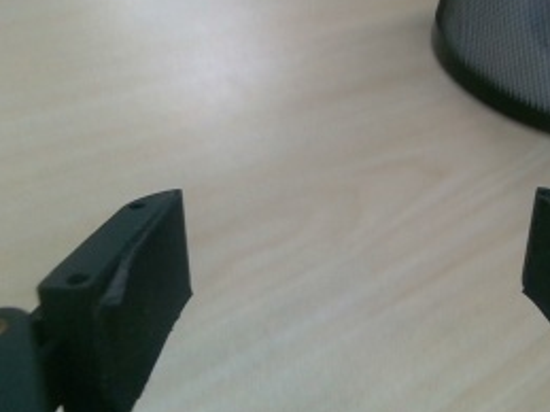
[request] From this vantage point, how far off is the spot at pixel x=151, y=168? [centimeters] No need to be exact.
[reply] 24 cm.
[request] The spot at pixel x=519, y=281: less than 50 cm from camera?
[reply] Yes.
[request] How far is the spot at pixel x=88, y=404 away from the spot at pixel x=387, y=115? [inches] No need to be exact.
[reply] 10 in.
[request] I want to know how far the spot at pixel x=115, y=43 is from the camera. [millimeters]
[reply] 309 mm.
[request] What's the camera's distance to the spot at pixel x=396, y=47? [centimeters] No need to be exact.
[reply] 33 cm.
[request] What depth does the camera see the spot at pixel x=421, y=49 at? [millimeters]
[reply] 332 mm.
